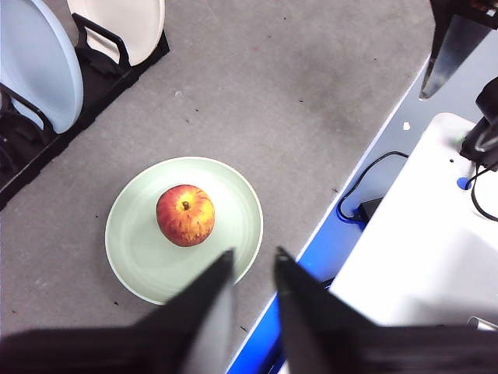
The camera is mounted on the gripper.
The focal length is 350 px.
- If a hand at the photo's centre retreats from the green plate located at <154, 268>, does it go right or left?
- right
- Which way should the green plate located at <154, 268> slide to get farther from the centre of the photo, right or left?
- left
